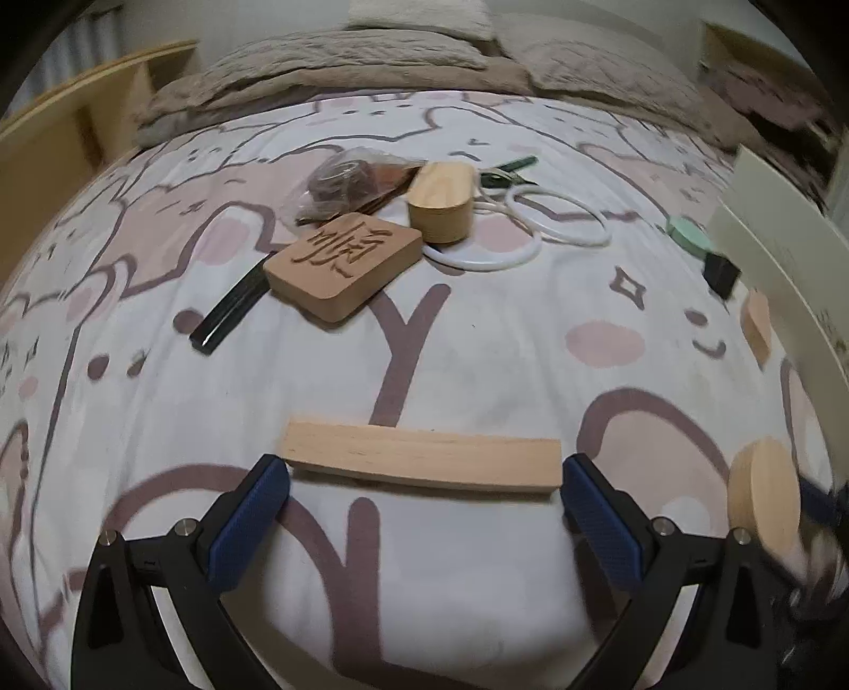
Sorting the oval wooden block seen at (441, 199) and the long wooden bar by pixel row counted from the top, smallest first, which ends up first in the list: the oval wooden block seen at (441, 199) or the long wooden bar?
the oval wooden block
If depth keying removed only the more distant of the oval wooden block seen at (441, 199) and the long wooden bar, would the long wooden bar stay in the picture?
yes
